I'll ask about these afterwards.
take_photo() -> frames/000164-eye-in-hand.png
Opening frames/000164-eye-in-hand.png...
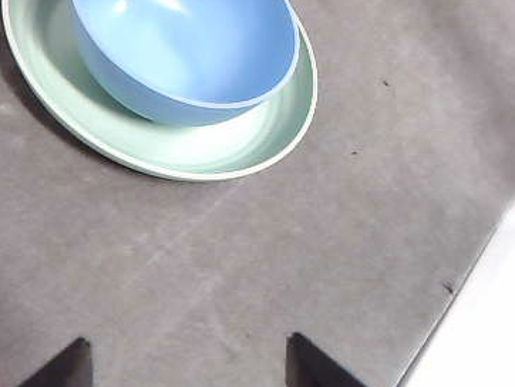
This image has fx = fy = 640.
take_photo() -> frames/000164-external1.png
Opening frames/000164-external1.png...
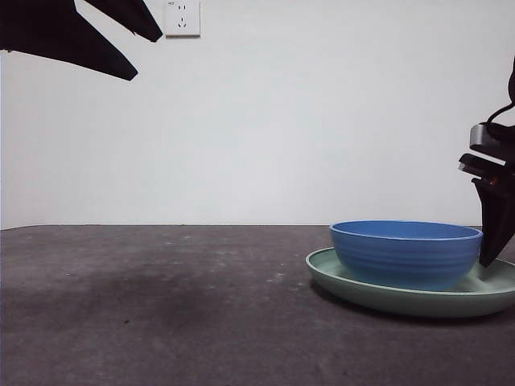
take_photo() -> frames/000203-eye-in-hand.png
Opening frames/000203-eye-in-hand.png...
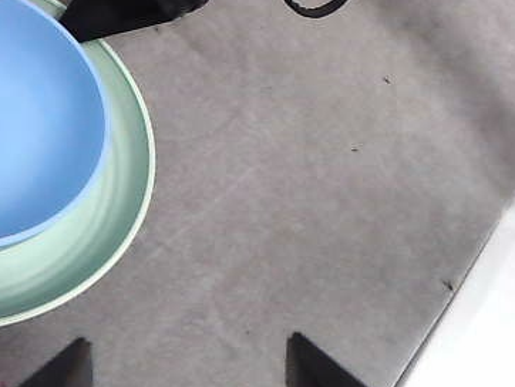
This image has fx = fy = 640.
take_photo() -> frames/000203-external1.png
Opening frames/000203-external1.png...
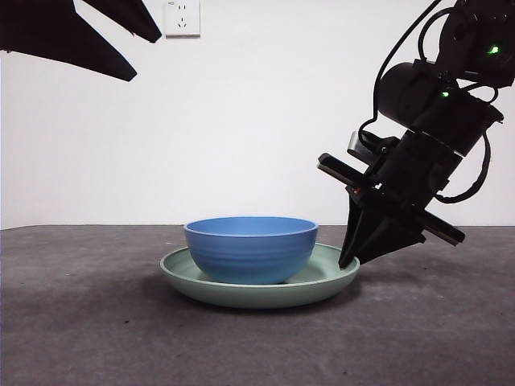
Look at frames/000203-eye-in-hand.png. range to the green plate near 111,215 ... 0.305 meters
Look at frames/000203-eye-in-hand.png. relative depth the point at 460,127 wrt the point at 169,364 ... 0.199 meters
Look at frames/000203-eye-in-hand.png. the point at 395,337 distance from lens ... 0.393 meters
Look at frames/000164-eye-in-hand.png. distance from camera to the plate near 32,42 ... 0.351 meters
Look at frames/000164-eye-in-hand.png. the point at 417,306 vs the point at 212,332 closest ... The point at 212,332
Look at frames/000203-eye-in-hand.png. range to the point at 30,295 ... 0.269 meters
